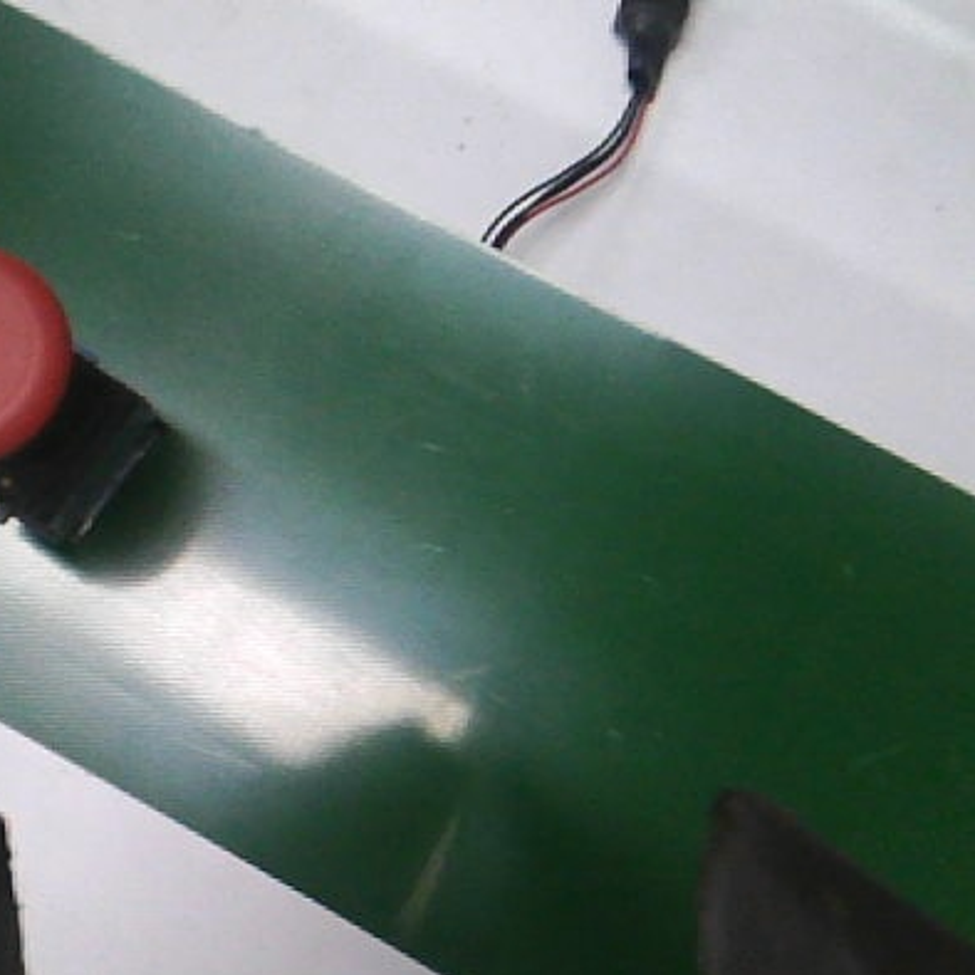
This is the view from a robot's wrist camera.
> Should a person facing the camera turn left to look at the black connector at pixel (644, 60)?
Yes
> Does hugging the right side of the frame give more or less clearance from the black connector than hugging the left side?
Less
